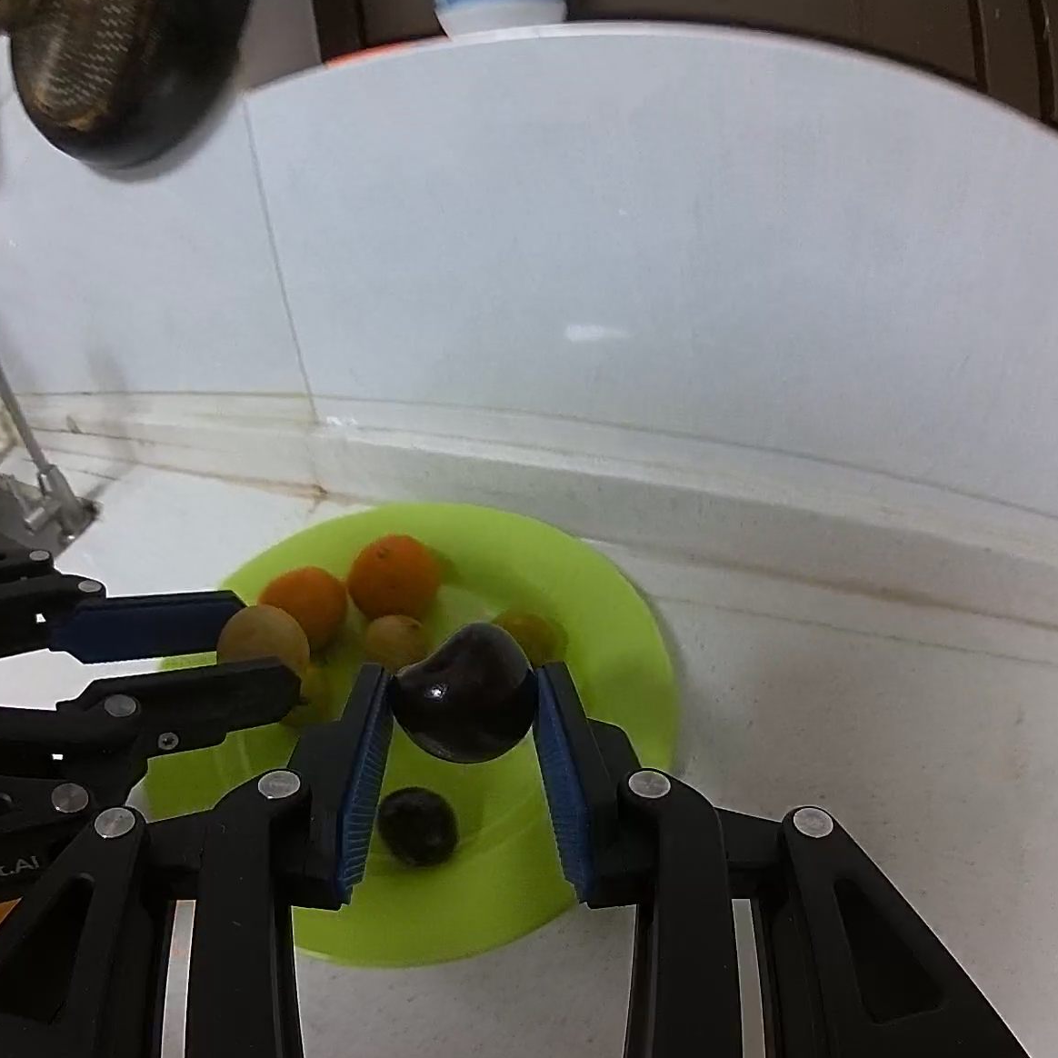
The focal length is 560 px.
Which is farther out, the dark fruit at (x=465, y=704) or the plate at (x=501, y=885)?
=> the plate
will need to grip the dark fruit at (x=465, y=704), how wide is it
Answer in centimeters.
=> approximately 2.9 cm
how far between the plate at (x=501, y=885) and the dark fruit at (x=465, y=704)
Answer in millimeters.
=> approximately 89 mm
